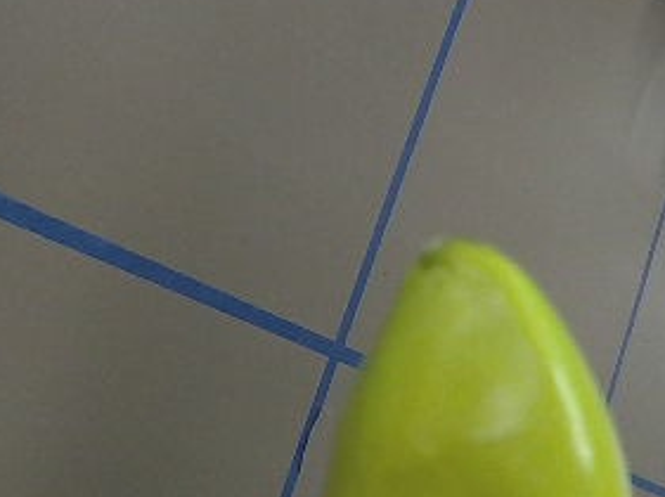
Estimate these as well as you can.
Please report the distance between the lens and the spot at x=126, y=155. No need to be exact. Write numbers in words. five hundred seventeen millimetres
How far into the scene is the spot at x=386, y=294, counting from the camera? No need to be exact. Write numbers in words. six hundred ninety-nine millimetres
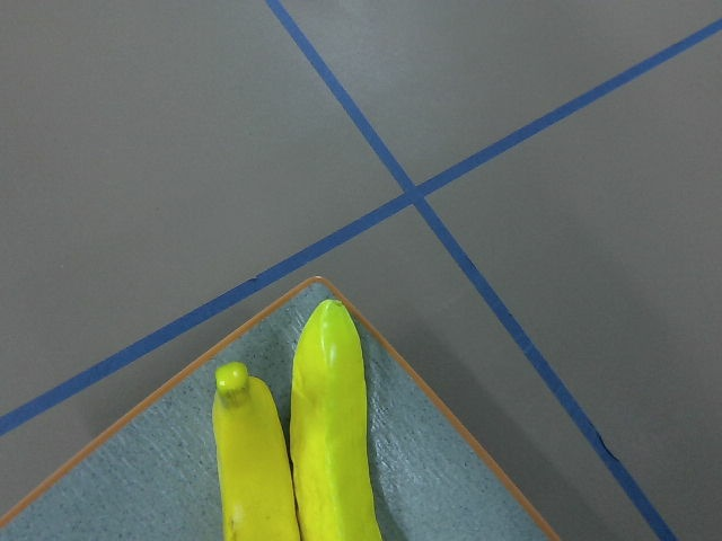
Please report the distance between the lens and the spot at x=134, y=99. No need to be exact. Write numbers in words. three hundred ninety-one millimetres
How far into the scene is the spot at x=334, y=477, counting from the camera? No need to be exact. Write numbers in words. two hundred forty-nine millimetres
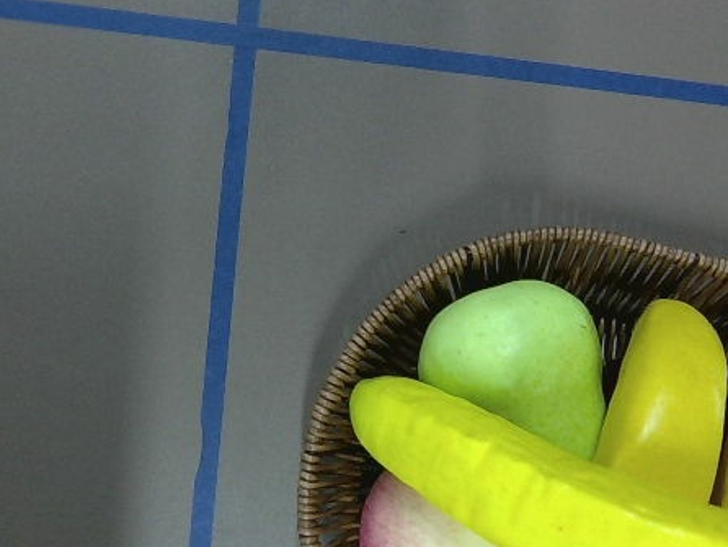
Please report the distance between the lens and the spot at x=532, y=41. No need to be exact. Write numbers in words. three hundred seventy-one millimetres
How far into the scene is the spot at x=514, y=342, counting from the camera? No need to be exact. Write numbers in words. two hundred ninety-four millimetres
